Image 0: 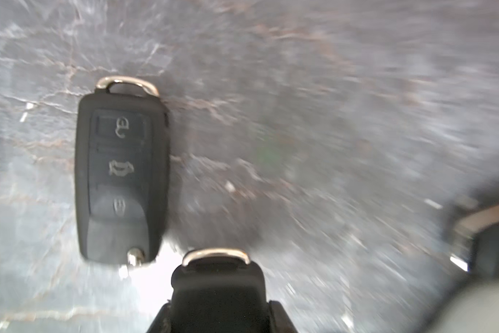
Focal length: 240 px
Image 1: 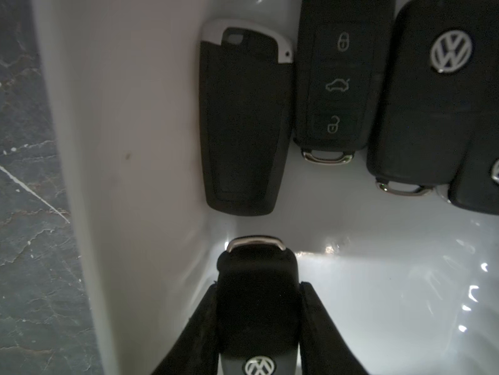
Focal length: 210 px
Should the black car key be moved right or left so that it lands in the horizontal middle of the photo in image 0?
right
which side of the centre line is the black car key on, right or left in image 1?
right
